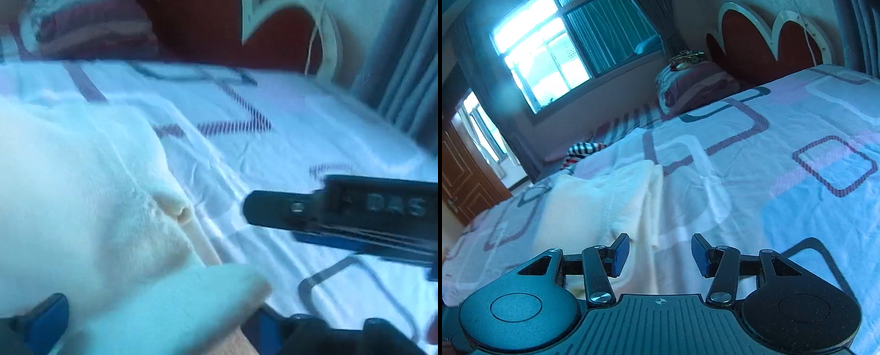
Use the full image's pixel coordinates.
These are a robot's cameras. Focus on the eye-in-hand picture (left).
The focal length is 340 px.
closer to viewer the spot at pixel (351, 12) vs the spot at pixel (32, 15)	spot at pixel (351, 12)
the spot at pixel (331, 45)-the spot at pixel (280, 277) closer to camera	spot at pixel (280, 277)
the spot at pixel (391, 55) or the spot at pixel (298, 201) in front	spot at pixel (298, 201)
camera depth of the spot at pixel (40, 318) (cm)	10
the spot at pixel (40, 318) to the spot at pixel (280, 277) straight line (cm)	19
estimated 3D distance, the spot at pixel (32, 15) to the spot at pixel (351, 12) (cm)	131
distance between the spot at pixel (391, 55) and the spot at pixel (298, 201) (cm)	86
